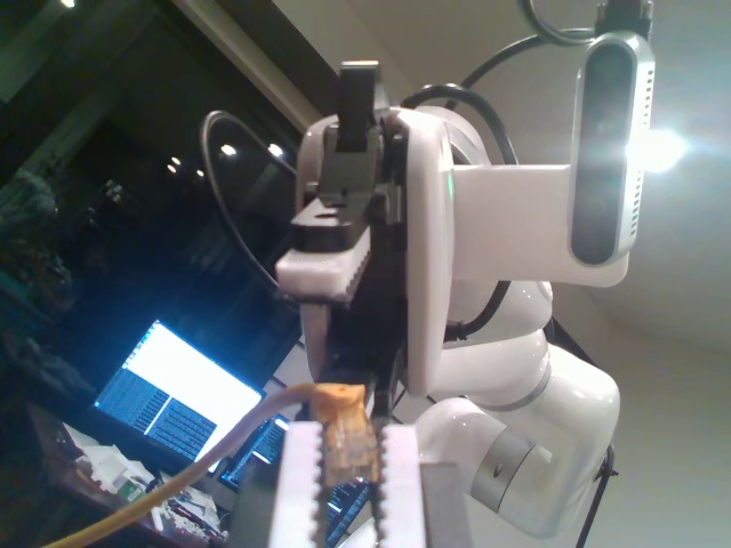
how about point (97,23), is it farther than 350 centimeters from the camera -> Nope.
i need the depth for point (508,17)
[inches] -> Close to 79.4 inches.
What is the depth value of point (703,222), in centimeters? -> Around 255.3 centimeters.
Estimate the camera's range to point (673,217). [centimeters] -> Its depth is about 262.4 centimeters.
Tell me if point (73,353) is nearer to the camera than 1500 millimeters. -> Nope.
